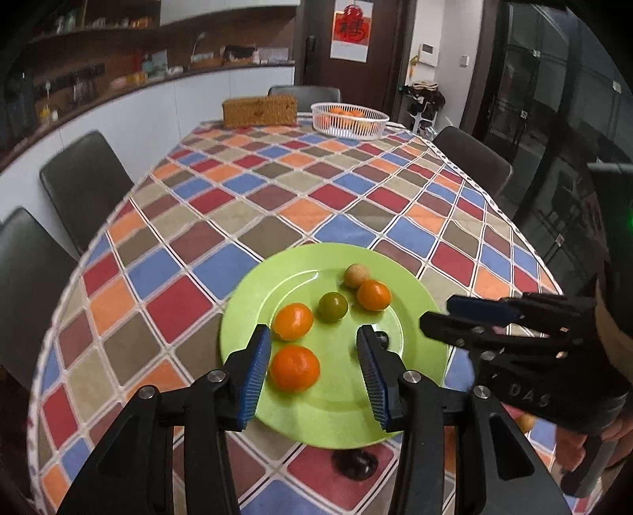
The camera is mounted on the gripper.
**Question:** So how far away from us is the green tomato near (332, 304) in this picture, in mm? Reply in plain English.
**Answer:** Measured from the camera, the green tomato near (332, 304) is 228mm away.

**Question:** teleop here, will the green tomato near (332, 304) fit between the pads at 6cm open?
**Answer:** Yep.

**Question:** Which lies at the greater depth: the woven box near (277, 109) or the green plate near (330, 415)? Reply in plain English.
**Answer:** From the camera's viewpoint, the farther of the woven box near (277, 109) and the green plate near (330, 415) is the woven box.

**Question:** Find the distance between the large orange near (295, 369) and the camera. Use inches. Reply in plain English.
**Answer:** The depth of the large orange near (295, 369) is 6.8in.

